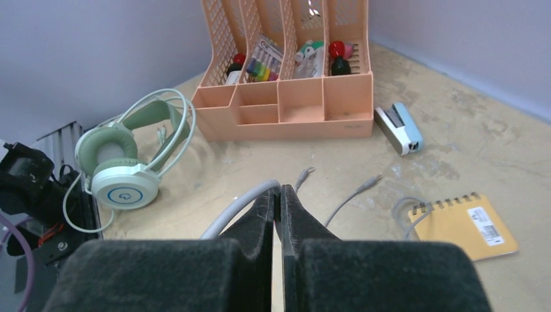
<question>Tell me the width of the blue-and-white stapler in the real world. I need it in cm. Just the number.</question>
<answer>5.0</answer>
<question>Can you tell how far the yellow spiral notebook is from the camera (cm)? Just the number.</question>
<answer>36.7</answer>
